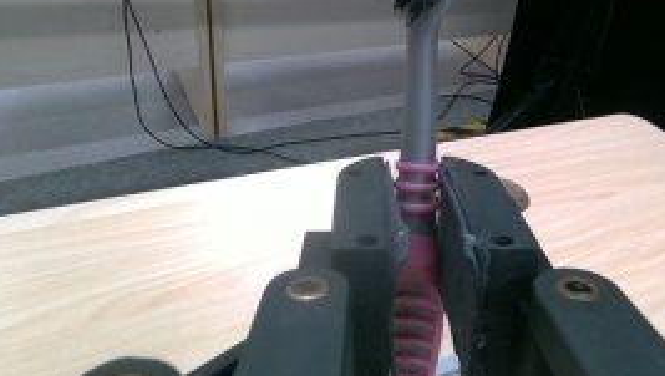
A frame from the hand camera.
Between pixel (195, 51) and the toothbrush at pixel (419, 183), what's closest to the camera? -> toothbrush at pixel (419, 183)
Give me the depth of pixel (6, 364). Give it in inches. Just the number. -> 12.2
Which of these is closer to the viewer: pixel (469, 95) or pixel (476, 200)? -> pixel (476, 200)
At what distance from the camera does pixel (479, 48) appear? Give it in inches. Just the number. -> 80.2
